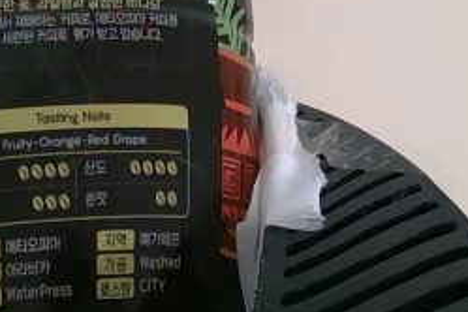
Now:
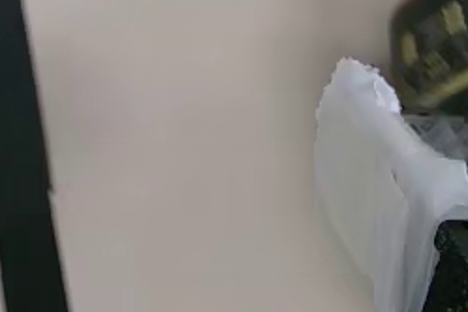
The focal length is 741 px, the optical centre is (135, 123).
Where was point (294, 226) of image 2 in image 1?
hidden
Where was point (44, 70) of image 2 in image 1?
hidden
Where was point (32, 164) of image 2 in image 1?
hidden
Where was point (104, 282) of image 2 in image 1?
hidden
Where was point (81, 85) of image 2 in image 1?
hidden
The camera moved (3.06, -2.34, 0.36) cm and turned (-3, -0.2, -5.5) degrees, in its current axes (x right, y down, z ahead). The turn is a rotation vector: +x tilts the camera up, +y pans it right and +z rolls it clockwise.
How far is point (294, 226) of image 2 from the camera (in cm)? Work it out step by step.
Same point in image 1: hidden, so can't triangulate
Depth ~ 24.2 cm
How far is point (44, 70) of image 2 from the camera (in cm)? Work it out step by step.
Same point in image 1: hidden, so can't triangulate
Depth ~ 23.9 cm
